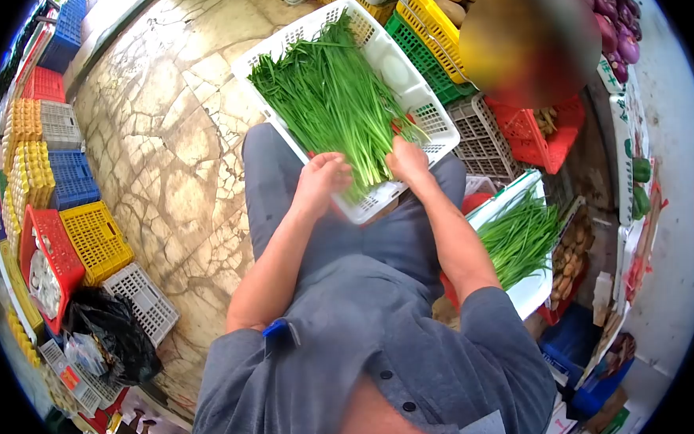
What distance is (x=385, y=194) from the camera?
22.34 inches

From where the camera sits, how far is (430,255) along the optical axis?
0.526 meters

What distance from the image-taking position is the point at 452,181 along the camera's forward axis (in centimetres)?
54.1

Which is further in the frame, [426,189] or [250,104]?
[250,104]

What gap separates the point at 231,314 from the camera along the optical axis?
0.362 metres

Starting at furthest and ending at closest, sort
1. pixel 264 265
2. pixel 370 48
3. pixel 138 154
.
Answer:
pixel 138 154 → pixel 370 48 → pixel 264 265

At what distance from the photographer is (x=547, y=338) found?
1.459 metres

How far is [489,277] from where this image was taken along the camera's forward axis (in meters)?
0.359

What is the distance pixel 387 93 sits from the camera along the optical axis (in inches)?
24.91

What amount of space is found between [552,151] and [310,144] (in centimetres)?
86.9

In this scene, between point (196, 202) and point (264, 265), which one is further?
point (196, 202)

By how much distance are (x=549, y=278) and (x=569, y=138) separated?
23.72 inches

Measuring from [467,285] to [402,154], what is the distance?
29.1cm

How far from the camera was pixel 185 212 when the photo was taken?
3.093 ft

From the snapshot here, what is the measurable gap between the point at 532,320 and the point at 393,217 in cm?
198.9

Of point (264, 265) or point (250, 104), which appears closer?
point (264, 265)

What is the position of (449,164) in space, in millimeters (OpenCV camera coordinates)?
(260, -130, 564)

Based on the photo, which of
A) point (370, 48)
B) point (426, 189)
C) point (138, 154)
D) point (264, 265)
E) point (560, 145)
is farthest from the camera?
point (138, 154)

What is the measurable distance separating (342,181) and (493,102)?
68.1 cm

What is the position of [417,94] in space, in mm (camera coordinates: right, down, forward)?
(182, -312, 548)

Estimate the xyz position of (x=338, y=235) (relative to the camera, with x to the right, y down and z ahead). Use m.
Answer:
(-0.018, 0.039, 0.519)

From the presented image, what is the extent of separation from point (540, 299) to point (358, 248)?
3.058 feet

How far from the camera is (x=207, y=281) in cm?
101.9
